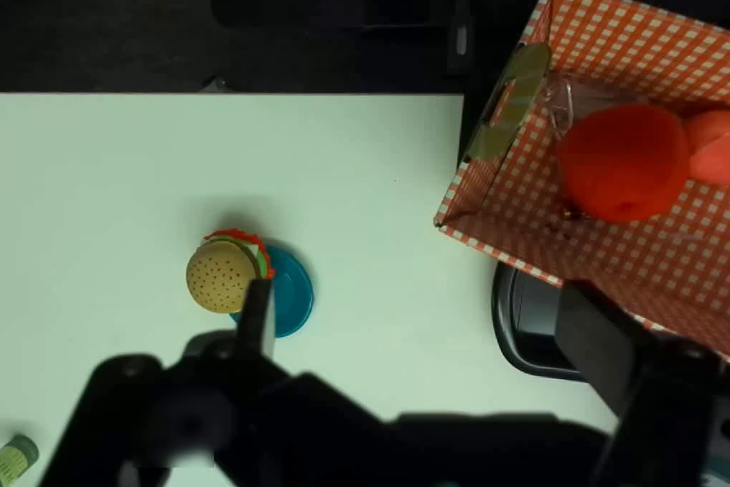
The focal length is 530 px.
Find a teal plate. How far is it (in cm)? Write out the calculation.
Position in the image: (295, 297)
Edge pixels: (288, 248), (296, 331)
Size in pixels = sqrt((296 - 288)^2 + (331 - 248)^2) = 83 px
True size: about 8.6 cm
Distance from the camera = focal length * true size / size in pixels = 530 * 8.6 / 83 = 54.9 cm
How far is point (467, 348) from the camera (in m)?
0.503
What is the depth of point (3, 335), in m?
0.646
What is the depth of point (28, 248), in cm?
60.2
